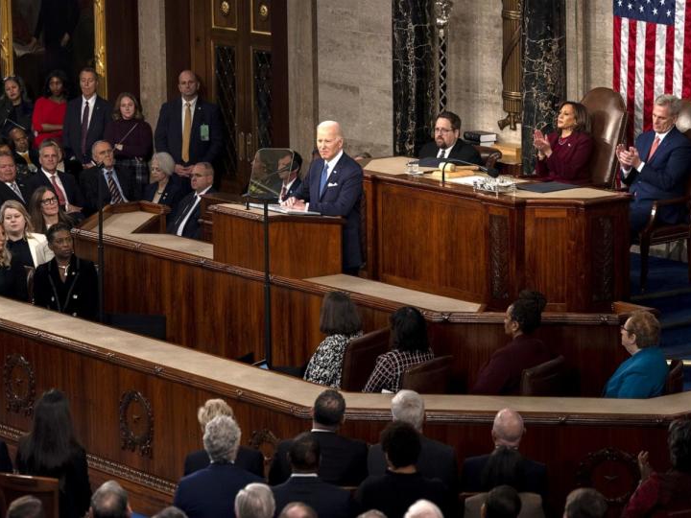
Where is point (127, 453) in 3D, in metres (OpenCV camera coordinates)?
(-1.14, 1.01, 18.49)

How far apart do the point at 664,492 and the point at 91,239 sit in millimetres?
10442

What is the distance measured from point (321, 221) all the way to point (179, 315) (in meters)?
1.79

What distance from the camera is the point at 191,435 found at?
17.8m

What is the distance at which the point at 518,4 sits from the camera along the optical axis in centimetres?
2808

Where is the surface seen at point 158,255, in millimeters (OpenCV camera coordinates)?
(-1211, -22, 23019)

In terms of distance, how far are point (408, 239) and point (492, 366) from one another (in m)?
3.97

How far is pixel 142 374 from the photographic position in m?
18.2

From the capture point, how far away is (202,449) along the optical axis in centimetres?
1706

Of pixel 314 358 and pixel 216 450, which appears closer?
pixel 216 450

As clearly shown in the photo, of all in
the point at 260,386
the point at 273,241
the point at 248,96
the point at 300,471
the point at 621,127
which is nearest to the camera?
the point at 300,471

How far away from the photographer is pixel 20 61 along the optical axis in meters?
37.8

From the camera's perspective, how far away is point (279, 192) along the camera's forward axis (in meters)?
20.3

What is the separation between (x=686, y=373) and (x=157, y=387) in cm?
428

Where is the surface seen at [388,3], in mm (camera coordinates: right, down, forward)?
(358, -2142, 29725)

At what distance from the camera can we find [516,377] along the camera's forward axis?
17871 millimetres

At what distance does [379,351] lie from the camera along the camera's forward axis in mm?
19003

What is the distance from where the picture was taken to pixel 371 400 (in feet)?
55.1

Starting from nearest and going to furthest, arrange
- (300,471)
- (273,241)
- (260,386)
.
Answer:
(300,471) < (260,386) < (273,241)

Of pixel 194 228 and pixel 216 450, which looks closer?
pixel 216 450

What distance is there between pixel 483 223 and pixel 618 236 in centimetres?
79

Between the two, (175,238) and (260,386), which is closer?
(260,386)

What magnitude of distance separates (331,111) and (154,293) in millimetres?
7776
